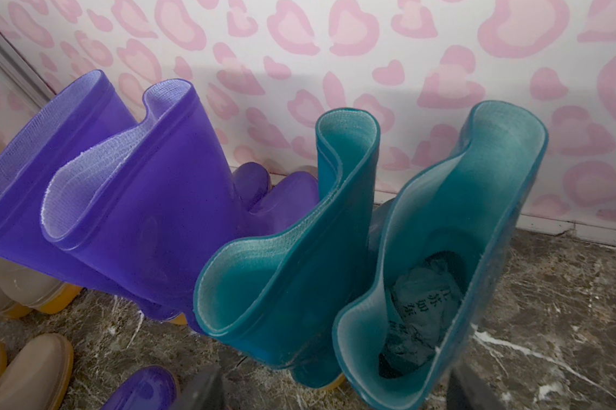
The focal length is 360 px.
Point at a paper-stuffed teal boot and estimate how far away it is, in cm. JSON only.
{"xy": [402, 331], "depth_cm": 31.3}
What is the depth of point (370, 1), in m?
0.355
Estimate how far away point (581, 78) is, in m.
0.336
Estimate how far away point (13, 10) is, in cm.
55.2
